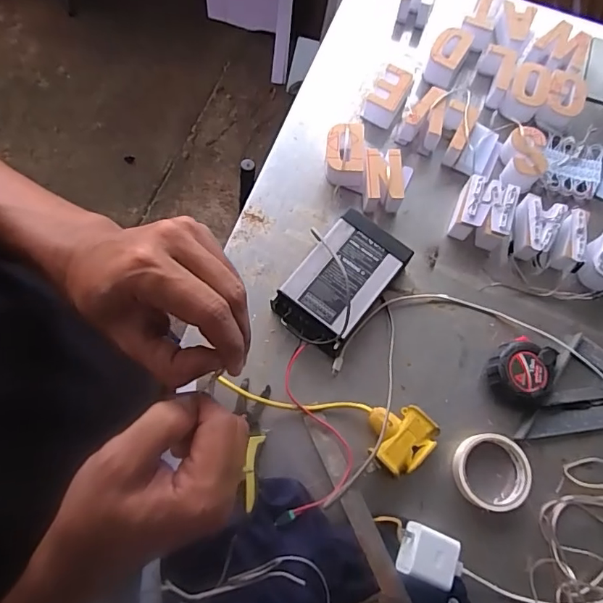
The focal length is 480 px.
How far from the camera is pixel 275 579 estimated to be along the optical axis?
53.8cm

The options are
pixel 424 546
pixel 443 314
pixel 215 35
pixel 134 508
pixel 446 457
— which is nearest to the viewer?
pixel 134 508

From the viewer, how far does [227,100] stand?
1722 mm

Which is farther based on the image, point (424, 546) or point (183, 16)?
point (183, 16)

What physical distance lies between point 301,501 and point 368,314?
26.1cm

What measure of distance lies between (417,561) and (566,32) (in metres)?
0.85

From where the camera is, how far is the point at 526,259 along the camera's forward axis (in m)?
0.70

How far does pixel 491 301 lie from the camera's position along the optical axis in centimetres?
69.9

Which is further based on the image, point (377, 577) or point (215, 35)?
point (215, 35)

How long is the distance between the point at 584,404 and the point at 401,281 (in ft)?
0.97

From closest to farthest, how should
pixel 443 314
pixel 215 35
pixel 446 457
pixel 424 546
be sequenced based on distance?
pixel 424 546, pixel 446 457, pixel 443 314, pixel 215 35

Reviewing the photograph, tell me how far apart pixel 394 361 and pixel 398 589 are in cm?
26.9

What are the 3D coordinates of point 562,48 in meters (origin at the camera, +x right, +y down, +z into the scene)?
(0.437, -0.423, 0.803)

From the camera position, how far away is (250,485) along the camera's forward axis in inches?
23.16

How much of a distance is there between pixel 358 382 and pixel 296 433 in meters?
0.10

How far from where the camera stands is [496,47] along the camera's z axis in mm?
785

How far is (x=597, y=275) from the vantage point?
672 millimetres

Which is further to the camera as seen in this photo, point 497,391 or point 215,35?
point 215,35

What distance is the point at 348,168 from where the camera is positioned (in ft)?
2.29

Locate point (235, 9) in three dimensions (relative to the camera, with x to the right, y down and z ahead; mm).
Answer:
(-264, -1161, 1906)

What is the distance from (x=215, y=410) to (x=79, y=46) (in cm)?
219.9

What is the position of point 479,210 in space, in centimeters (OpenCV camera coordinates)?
(25.5, -13.0, 68.6)

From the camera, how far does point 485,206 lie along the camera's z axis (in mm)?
688
